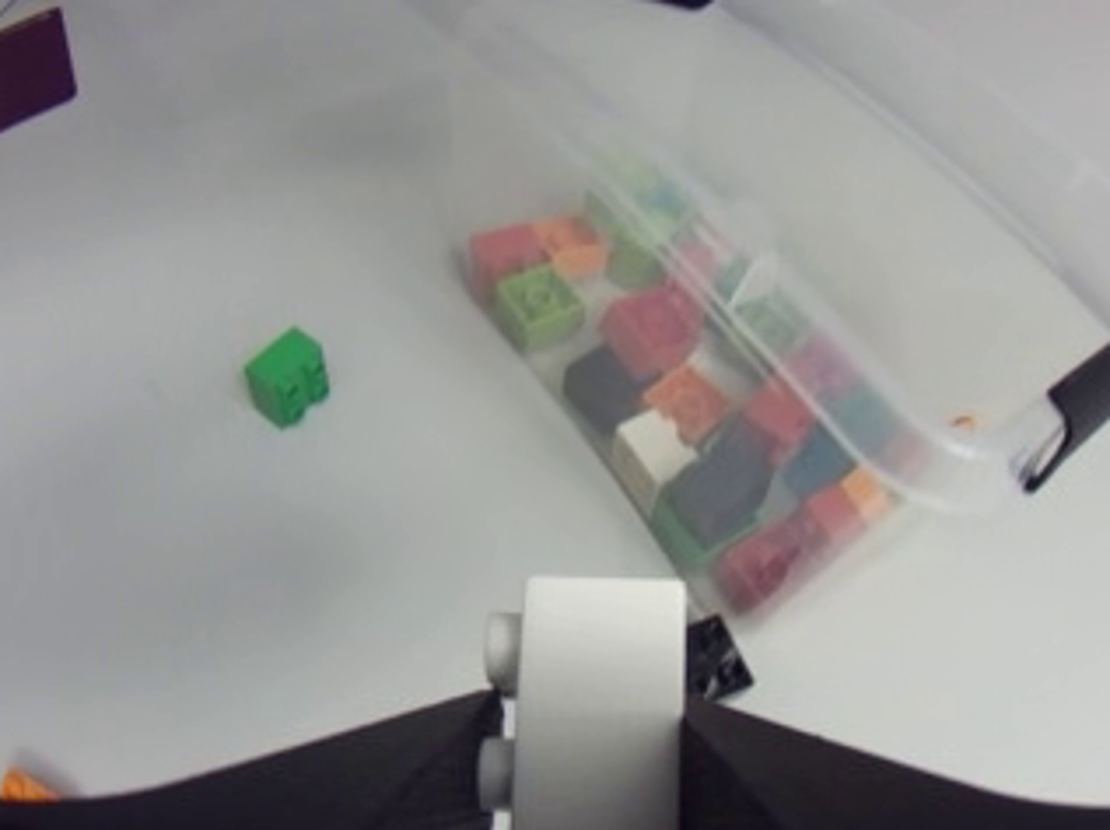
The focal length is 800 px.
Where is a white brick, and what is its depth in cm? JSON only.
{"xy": [604, 667], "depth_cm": 9.2}
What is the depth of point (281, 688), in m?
0.28
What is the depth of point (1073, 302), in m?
0.26
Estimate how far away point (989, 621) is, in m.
0.34
